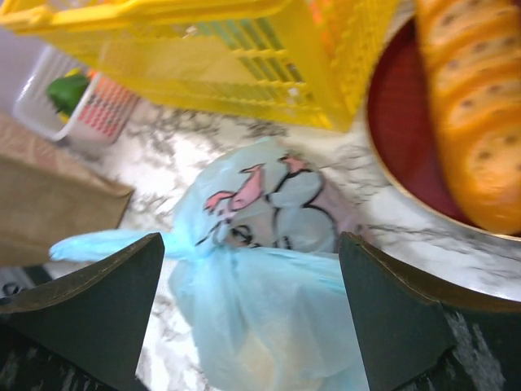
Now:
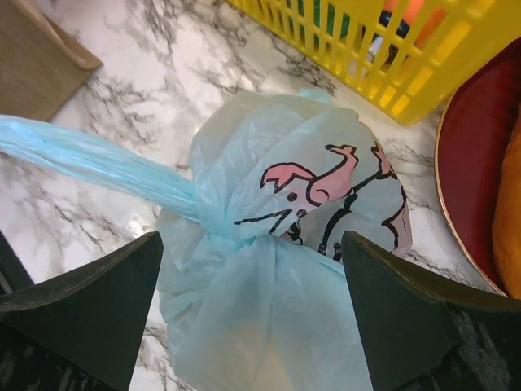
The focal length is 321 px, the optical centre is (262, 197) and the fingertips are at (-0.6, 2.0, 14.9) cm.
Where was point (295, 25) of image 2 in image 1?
[242, 105]
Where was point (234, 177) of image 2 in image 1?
[191, 217]
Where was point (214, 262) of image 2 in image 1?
[193, 279]
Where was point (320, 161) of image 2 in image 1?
[236, 182]
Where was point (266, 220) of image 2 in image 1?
[210, 234]
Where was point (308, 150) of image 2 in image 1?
[228, 179]
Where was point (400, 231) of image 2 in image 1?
[329, 208]
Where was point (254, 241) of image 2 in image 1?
[212, 253]
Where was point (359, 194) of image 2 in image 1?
[277, 193]
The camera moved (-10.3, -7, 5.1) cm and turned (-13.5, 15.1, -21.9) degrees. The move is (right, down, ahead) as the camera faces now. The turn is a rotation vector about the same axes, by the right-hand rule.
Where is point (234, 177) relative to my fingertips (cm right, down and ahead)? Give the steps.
Match in image 1: (191, 217)
Lens distortion: small
Without the rotation = (191, 217) rotated by (13.5, -15.1, 21.9) degrees = (106, 91)
Disparity in x = 106 − 234 = -128 px
Pixels from centre = 106 − 262 = -156 px
Depth = (focal length × move right − pixels from centre × move ahead) ÷ disparity = (321 × (-10.3) − (-156) × 5.1) ÷ (-128) = (-3306.3 − (-795.6)) ÷ (-128) = -2510.7 ÷ (-128) = 19.6 cm
Right of the camera = (x − centre x) × depth ÷ focal length = (234 − 262) × 19.6 ÷ 321 = -1.7 cm
Down from the camera = (y − centre y) × depth ÷ focal length = (177 − 197) × 19.6 ÷ 321 = -1.2 cm
Offset = (right, down, depth) − fingertips = (-1.7, -1.2, 19.6) − (-0.6, 2.0, 14.9) = (-1.1, -3.2, 4.7) cm
Between the fingers? no
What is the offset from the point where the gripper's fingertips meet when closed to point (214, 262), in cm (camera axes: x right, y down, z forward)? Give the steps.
Match in image 1: (193, 279)
Lens distortion: small
Without the rotation = (193, 279) rotated by (13.5, -15.1, 21.9) degrees = (87, 157)
Disparity in x = 87 − 214 = -127 px
Pixels from centre = 87 − 262 = -175 px
Depth = (focal length × move right − pixels from centre × move ahead) ÷ disparity = (321 × (-10.3) − (-175) × 5.1) ÷ (-127) = (-3306.3 − (-892.5)) ÷ (-127) = -2413.8 ÷ (-127) = 19.0 cm
Right of the camera = (x − centre x) × depth ÷ focal length = (214 − 262) × 19.0 ÷ 321 = -2.8 cm
Down from the camera = (y − centre y) × depth ÷ focal length = (262 − 197) × 19.0 ÷ 321 = 3.8 cm
Offset = (right, down, depth) − fingertips = (-2.8, 3.8, 19.0) − (-0.6, 2.0, 14.9) = (-2.2, 1.8, 4.1) cm
Between the fingers? no
